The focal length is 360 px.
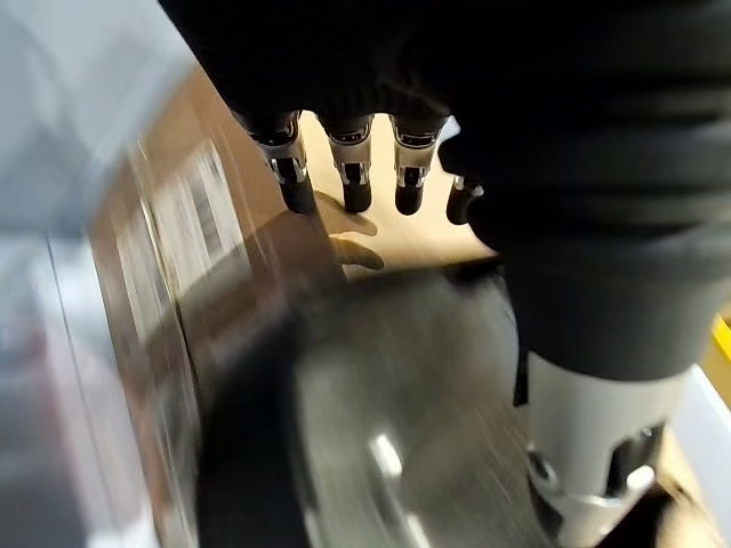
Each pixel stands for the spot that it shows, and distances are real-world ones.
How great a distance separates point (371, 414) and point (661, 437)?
10.5cm

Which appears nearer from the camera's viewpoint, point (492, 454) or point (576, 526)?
point (576, 526)

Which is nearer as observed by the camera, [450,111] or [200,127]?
[450,111]

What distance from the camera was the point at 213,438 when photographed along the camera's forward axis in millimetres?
144

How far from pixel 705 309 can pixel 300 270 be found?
0.131 metres

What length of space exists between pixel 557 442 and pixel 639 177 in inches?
2.08

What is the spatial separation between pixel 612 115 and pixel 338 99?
0.053 m

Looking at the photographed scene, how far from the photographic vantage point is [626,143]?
0.044 m

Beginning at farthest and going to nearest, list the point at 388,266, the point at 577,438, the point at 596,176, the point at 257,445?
the point at 388,266 → the point at 257,445 → the point at 577,438 → the point at 596,176

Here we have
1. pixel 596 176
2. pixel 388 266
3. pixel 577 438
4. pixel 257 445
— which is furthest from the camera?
pixel 388 266

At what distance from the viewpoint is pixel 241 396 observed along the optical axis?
0.457 ft

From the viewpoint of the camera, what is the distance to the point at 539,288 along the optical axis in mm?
61

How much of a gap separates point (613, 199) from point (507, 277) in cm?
2.3

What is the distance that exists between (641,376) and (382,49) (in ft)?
0.226

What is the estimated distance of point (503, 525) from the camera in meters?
0.125

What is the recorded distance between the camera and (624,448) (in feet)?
0.222

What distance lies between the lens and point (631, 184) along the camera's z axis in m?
0.046

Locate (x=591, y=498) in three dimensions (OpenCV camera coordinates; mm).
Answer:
(46, 43, 75)

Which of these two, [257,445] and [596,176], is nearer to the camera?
[596,176]

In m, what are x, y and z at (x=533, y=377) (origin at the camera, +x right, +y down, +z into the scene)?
(0.032, 0.017, 0.072)

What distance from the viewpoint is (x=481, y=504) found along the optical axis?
0.181 m

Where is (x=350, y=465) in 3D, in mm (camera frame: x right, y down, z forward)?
(-12, 89, 185)

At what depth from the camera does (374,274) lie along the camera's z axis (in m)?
0.155
